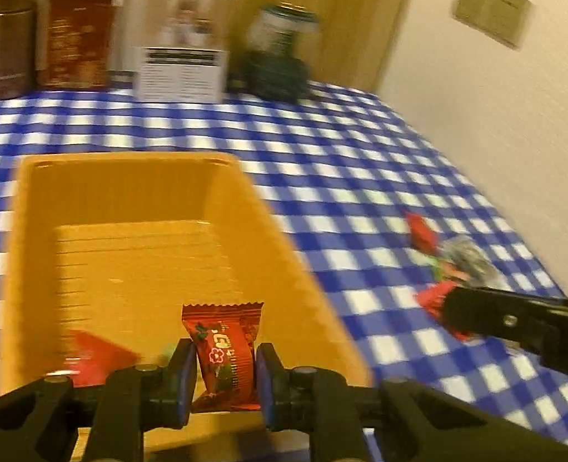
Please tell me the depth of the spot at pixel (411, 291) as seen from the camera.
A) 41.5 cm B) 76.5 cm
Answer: A) 41.5 cm
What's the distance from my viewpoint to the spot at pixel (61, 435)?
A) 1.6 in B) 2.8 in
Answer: B) 2.8 in
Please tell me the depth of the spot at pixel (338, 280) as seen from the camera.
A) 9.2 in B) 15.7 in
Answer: B) 15.7 in
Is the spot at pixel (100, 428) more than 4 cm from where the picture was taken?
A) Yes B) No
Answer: A) Yes
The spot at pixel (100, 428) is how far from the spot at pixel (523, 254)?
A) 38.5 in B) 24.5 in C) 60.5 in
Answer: B) 24.5 in
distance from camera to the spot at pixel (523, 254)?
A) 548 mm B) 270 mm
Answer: A) 548 mm
